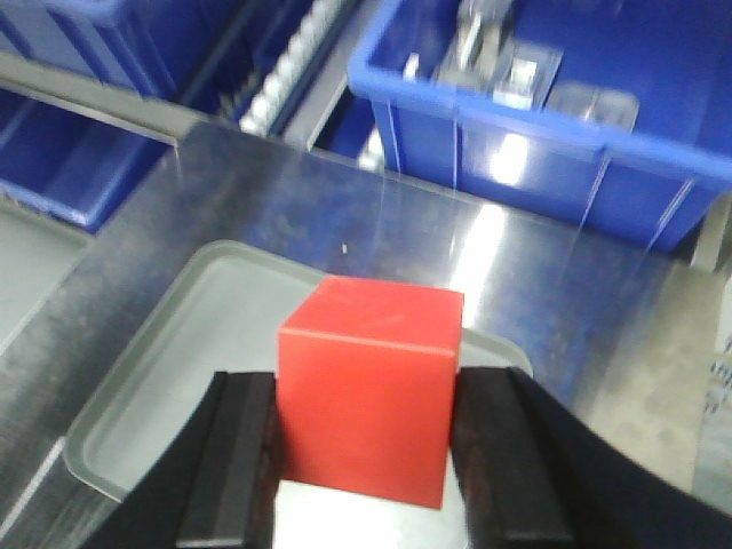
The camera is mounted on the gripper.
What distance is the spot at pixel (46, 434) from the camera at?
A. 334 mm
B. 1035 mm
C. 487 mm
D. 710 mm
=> C
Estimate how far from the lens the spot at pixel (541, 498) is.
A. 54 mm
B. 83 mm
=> B
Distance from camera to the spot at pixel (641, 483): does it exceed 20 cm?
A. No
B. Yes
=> A
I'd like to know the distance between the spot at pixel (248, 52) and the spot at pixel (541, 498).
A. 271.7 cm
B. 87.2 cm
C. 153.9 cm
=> B
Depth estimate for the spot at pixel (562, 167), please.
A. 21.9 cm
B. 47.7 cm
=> B
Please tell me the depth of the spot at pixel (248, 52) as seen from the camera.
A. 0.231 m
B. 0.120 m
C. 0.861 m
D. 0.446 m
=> C
